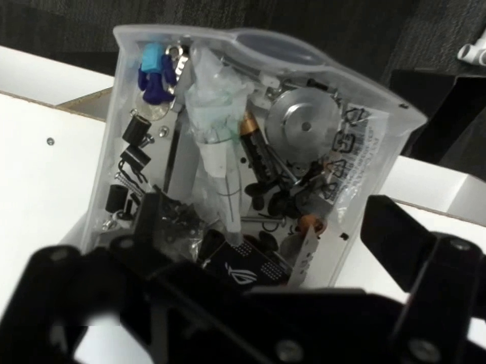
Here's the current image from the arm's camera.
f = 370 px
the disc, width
4.0 cm
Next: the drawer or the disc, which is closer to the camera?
the drawer
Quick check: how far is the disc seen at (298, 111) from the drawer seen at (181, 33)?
8.1 cm
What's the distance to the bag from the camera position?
20.9 cm
